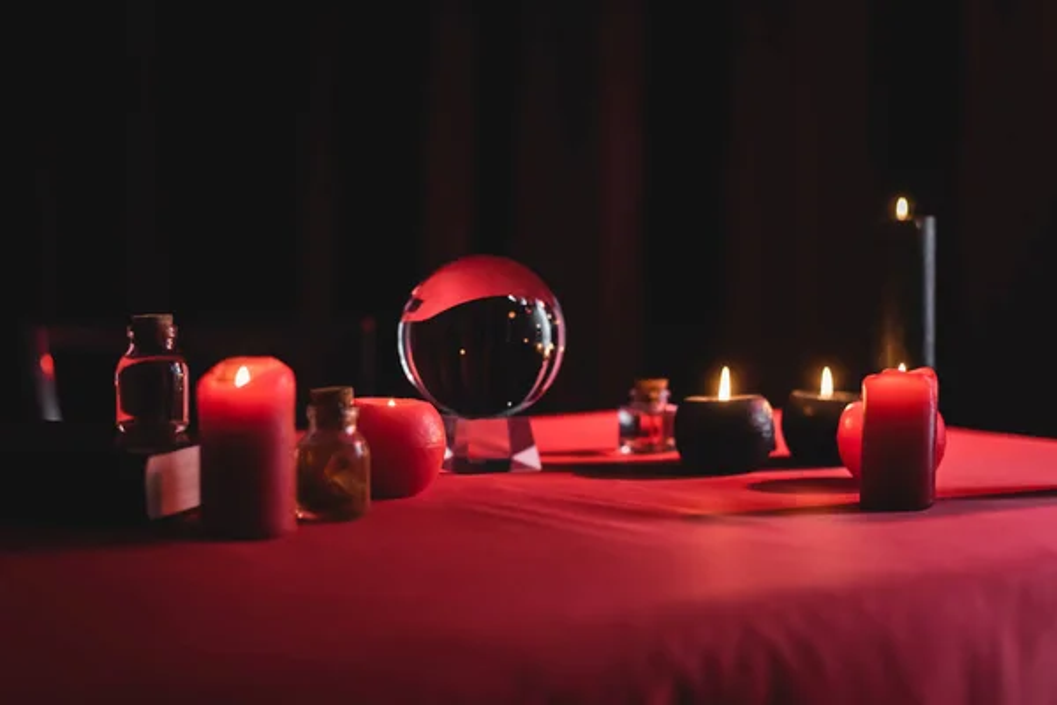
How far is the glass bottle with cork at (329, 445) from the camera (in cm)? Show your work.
Edges: (333, 386), (333, 521)
Real span: about 9.4 cm
Apparent span = 521 - 386 = 135 px
Focal length: about 1220 px
Distance = focal length * real span / apparent span = 1220 * 9.4 / 135 = 84.9 cm
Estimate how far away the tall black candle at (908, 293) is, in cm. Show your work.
Edges: (905, 195), (905, 367)
Real span: about 15.3 cm
Apparent span = 367 - 195 = 172 px
Distance = focal length * real span / apparent span = 1220 * 15.3 / 172 = 108.5 cm
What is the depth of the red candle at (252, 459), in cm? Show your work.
Edges: (245, 356), (249, 539)
Real span: about 11.8 cm
Apparent span = sqrt((249 - 245)^2 + (539 - 356)^2) = 183 px
Distance = focal length * real span / apparent span = 1220 * 11.8 / 183 = 78.7 cm
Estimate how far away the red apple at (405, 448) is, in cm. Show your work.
Edges: (400, 398), (400, 498)
Real span: about 7.8 cm
Apparent span = 498 - 398 = 100 px
Distance = focal length * real span / apparent span = 1220 * 7.8 / 100 = 95.2 cm
